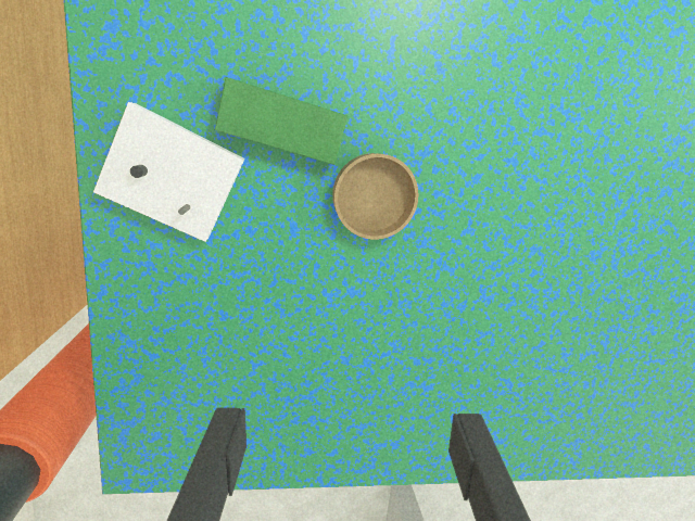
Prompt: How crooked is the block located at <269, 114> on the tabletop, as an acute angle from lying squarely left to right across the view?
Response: Roughly 16 degrees.

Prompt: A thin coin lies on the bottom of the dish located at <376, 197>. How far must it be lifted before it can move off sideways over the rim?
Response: Roughly 0.8 inches.

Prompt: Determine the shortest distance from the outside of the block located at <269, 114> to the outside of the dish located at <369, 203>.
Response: Roughly 0.4 inches.

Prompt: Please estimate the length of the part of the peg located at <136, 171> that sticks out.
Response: Roughly 0.5 inches.

